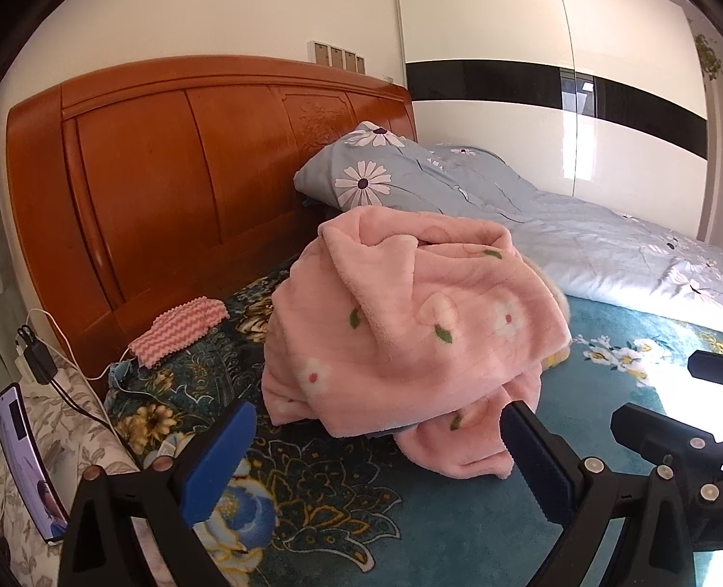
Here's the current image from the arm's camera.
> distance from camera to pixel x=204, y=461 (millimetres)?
About 68 mm from the camera.
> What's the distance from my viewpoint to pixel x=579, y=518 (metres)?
Maybe 0.038 m.
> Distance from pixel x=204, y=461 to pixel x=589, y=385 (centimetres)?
Roughly 46.8 cm in a straight line.
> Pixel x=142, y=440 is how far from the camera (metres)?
Roughly 0.290 m from the viewpoint.
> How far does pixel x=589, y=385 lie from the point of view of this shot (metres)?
Approximately 0.326 m.
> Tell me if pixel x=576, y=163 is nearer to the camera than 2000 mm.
Yep
